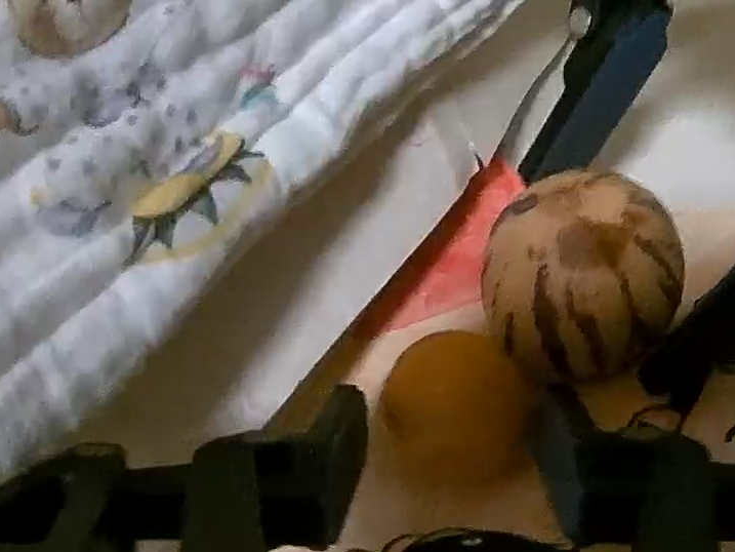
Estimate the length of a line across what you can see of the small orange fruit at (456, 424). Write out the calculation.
True size ≈ 3.7 cm
Edges: (456, 329), (456, 488)
Size in pixels = 488 - 329 = 159 px
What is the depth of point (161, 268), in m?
0.118
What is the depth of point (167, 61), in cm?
12.9
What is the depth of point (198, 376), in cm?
14.4
